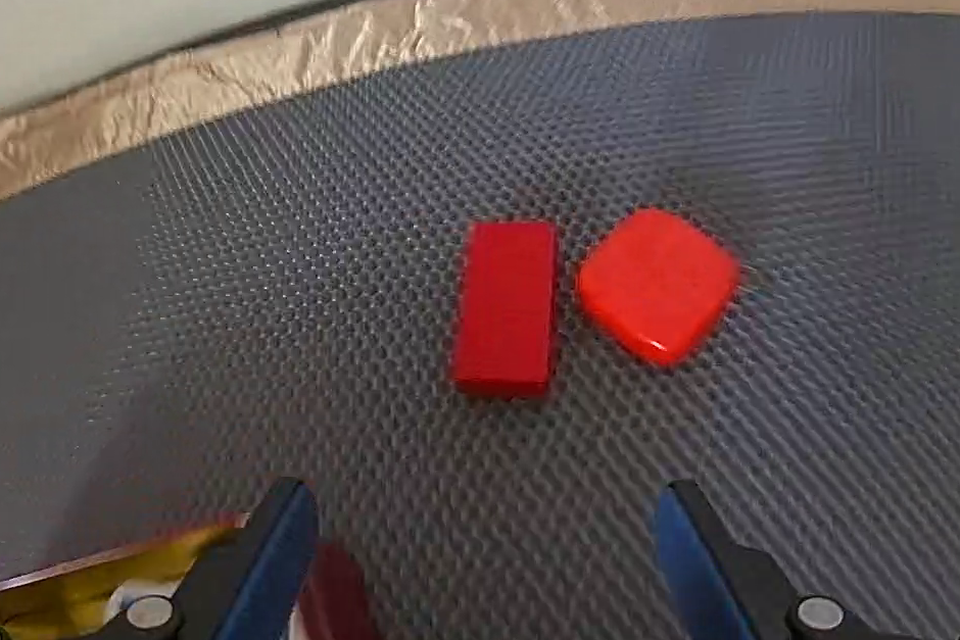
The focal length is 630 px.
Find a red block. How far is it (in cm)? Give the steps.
Position in the image: (504, 334)
Endpoints: (461, 306), (553, 311)
Apparent span = √((553 − 461)² + (311 − 306)²) = 92 px
Real span ≈ 3.0 cm
Depth = focal length × real span ÷ apparent span = 630 × 3.0 ÷ 92 = 20.5 cm
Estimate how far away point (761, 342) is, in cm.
19.8
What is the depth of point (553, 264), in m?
0.209
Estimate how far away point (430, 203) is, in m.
0.247
